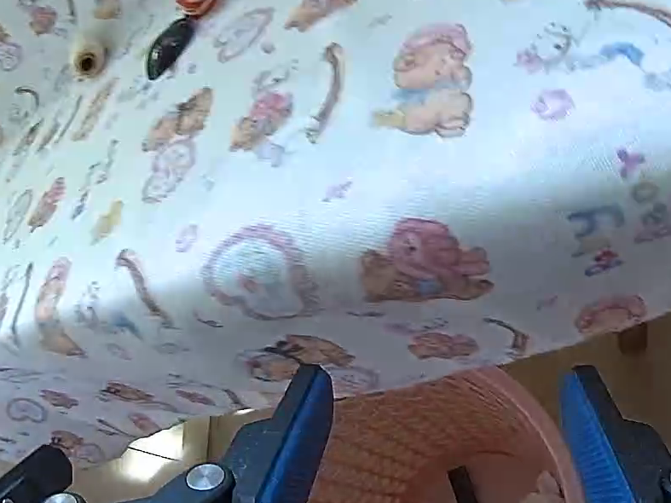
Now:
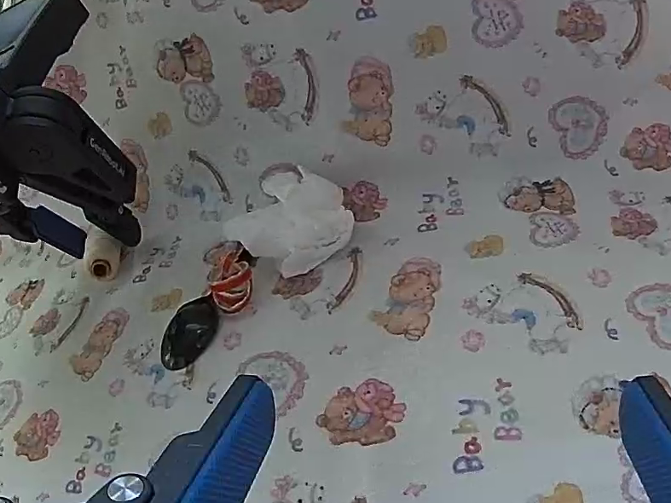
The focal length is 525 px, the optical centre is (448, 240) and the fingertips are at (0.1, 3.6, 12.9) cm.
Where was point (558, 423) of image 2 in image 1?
out of view
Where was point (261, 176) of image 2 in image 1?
out of view
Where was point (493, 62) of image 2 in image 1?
out of view
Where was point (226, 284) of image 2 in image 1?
out of view
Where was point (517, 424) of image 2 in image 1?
out of view
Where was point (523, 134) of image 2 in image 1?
out of view
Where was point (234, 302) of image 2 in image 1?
[201, 3]
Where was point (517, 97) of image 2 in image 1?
out of view
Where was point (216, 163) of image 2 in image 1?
out of view
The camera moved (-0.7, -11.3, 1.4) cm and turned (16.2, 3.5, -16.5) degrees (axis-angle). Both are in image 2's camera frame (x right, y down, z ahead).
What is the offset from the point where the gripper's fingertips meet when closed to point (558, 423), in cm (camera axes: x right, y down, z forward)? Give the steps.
Same point in image 1: out of view, so can't triangulate
Estimated depth ≈ 17.4 cm
Right of the camera ≈ 3.9 cm
Down from the camera ≈ 6.4 cm
From the fingertips = (right, down, depth) - fingertips = (3.9, 6.4, 17.4) - (0.1, 3.6, 12.9) = (3.8, 2.8, 4.5) cm
Would closing now pinch that exact spot? no
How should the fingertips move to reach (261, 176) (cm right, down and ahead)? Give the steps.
Same point in image 1: out of view, so can't triangulate
Estimated depth ≈ 28.8 cm
Right of the camera ≈ -10.8 cm
Down from the camera ≈ -3.7 cm
From the fingertips = (right, down, depth) - fingertips = (-10.8, -3.7, 28.8) - (0.1, 3.6, 12.9) = (-10.9, -7.3, 15.9) cm
Would closing now pinch that exact spot? no
